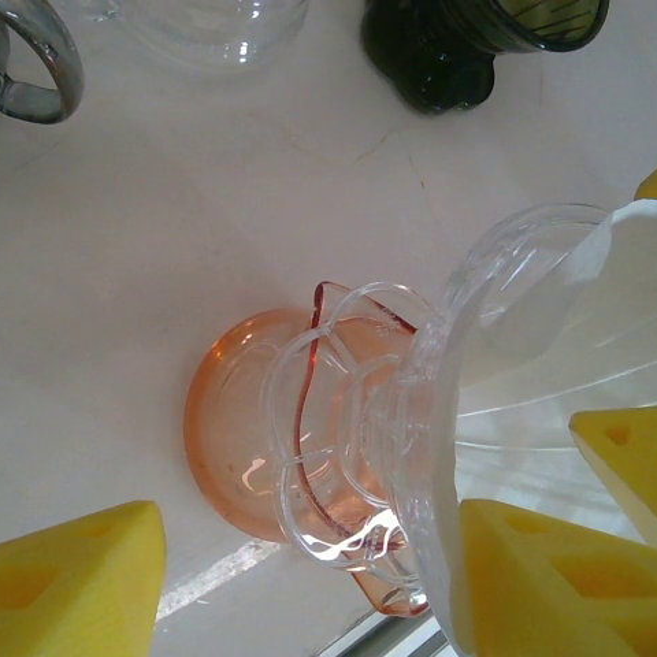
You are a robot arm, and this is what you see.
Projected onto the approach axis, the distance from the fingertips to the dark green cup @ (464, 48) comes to 26.5 centimeters.
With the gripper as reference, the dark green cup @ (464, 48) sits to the right.
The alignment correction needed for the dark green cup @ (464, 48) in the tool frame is 8.7 centimeters right and 8.3 centimeters up.
